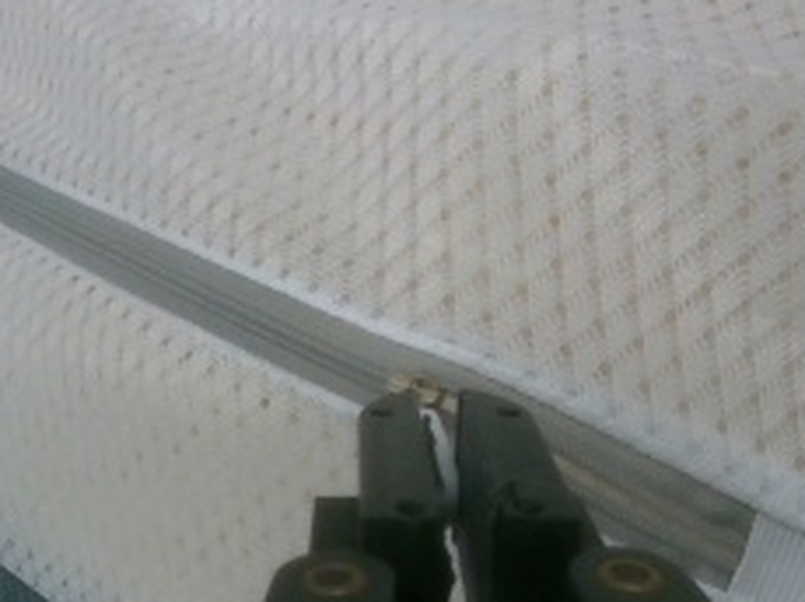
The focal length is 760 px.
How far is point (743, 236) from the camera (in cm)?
15.0
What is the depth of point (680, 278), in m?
0.153
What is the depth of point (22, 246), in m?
0.224
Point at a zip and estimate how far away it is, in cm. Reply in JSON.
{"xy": [663, 512], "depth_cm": 14.4}
